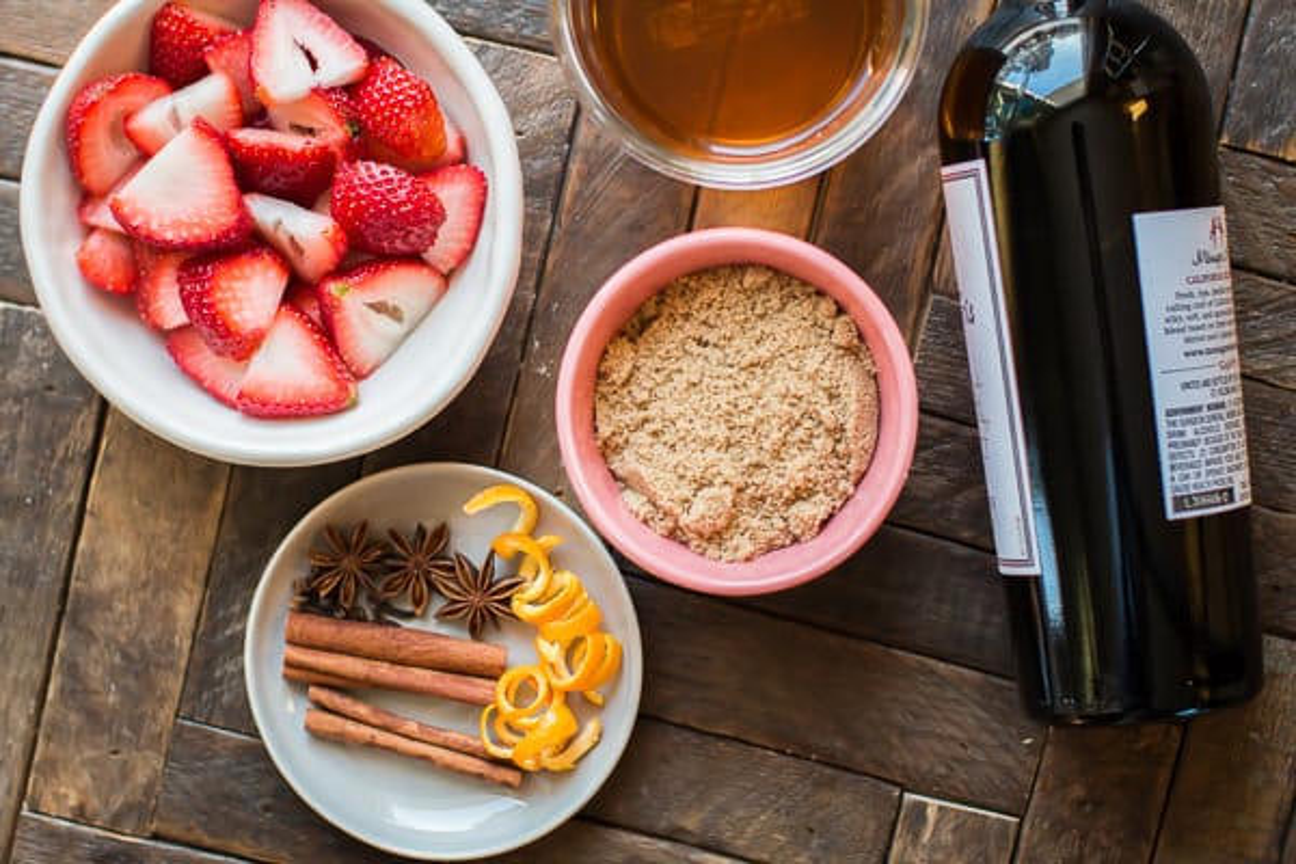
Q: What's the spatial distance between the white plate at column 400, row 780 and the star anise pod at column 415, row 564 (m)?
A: around 0.068 meters
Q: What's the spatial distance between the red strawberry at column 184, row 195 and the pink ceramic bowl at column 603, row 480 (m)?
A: around 0.146 meters
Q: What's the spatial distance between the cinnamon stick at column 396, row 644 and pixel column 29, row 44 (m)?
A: around 0.219 meters
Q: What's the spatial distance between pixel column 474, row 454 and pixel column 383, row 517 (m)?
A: around 0.034 meters
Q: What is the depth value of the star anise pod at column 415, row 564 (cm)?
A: around 63.5 centimeters
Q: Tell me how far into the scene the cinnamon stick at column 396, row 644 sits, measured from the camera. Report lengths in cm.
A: around 63.8 centimeters
